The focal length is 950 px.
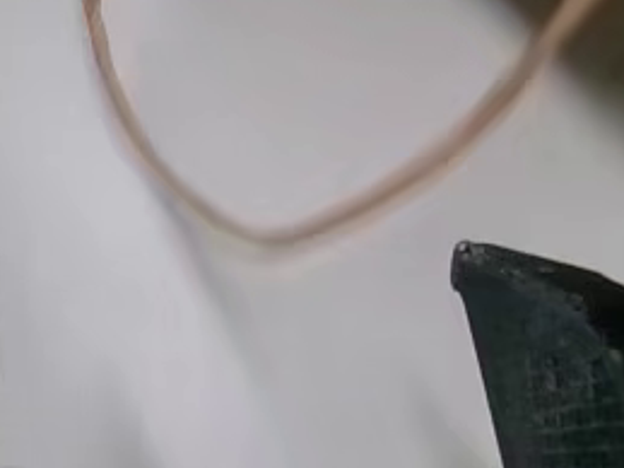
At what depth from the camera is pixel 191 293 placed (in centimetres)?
18.9

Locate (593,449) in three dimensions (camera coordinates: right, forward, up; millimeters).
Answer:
(21, 79, -16)

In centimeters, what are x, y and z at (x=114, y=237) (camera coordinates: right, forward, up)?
(-4.1, 19.4, -0.1)

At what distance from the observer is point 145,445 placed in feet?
0.57

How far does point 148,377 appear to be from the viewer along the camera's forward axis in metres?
0.18

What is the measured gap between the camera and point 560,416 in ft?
0.28

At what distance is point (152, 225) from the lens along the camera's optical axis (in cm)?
19.5

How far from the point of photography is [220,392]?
0.590ft

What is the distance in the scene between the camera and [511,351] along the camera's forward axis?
9.5 cm

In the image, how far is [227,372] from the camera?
0.596 ft

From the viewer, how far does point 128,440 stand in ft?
0.57
